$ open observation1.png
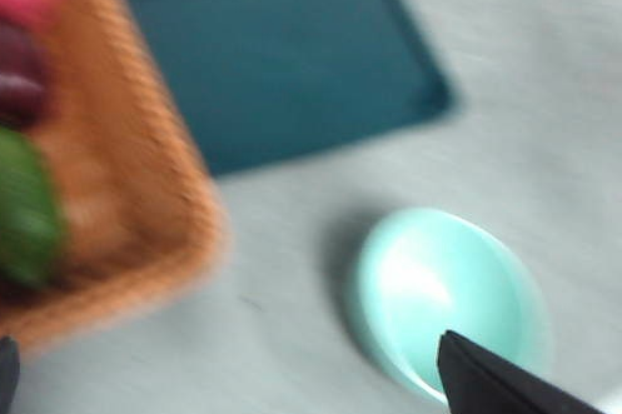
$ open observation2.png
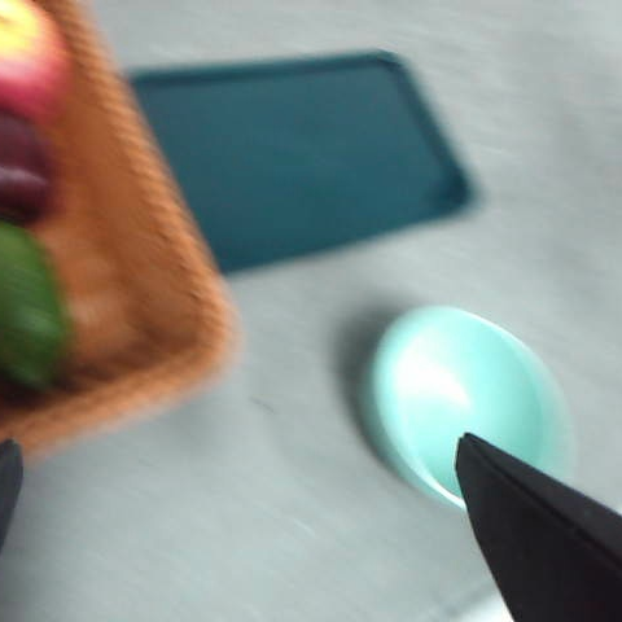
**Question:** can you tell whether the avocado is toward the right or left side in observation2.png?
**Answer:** Left

